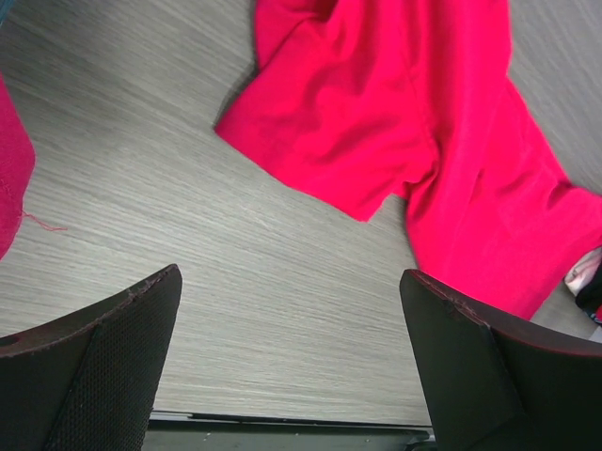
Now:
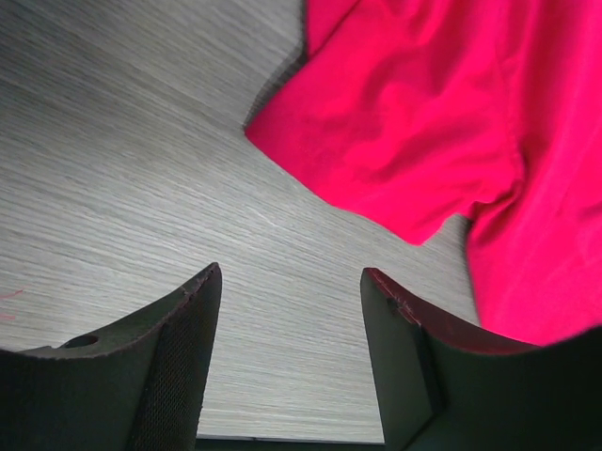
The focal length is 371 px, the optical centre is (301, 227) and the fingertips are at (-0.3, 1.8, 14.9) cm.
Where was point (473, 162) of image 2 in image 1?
[398, 148]
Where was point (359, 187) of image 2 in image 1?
[309, 171]
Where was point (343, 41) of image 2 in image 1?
[285, 58]
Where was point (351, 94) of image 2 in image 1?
[294, 97]
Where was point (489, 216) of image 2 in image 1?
[418, 194]
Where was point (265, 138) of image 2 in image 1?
[231, 134]
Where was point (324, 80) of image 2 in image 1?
[273, 87]
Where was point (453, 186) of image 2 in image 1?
[385, 169]
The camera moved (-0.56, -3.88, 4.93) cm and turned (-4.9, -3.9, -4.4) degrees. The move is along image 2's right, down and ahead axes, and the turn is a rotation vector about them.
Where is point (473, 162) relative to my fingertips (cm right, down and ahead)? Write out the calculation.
Same point in image 1: (398, 148)
Lens distortion: small
With the camera's turn undone = (398, 148) rotated by (4.9, 3.9, 4.4) degrees = (435, 121)
Parallax in y = 121 − 162 = -41 px
Pixels from centre = 121 − 227 = -106 px
Depth = (focal length × move down − pixels from centre × move ahead) ÷ parallax = (371 × (-3.88) − (-106) × 4.93) ÷ (-41) = (-1439.48 − (-522.58)) ÷ (-41) = -916.9 ÷ (-41) = 22.4 cm
Right of the camera = (x − centre x) × depth ÷ focal length = (473 − 301) × 22.4 ÷ 371 = 10.4 cm
Down from the camera = (y − centre y) × depth ÷ focal length = (162 − 227) × 22.4 ÷ 371 = -3.9 cm
From the fingertips = (right, down, depth) − fingertips = (10.4, -3.9, 22.4) − (-0.3, 1.8, 14.9) = (10.7, -5.7, 7.5) cm
Between the fingers? no
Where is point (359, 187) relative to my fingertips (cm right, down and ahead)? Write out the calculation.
Same point in image 1: (309, 171)
Lens distortion: small
With the camera's turn undone = (309, 171) rotated by (4.9, 3.9, 4.4) degrees = (340, 140)
Parallax in y = 140 − 187 = -47 px
Pixels from centre = 140 − 227 = -87 px
Depth = (focal length × move down − pixels from centre × move ahead) ÷ parallax = (371 × (-3.88) − (-87) × 4.93) ÷ (-47) = (-1439.48 − (-428.91)) ÷ (-47) = -1010.57 ÷ (-47) = 21.5 cm
Right of the camera = (x − centre x) × depth ÷ focal length = (359 − 301) × 21.5 ÷ 371 = 3.4 cm
Down from the camera = (y − centre y) × depth ÷ focal length = (187 − 227) × 21.5 ÷ 371 = -2.3 cm
From the fingertips = (right, down, depth) − fingertips = (3.4, -2.3, 21.5) − (-0.3, 1.8, 14.9) = (3.7, -4.1, 6.6) cm
Between the fingers? no
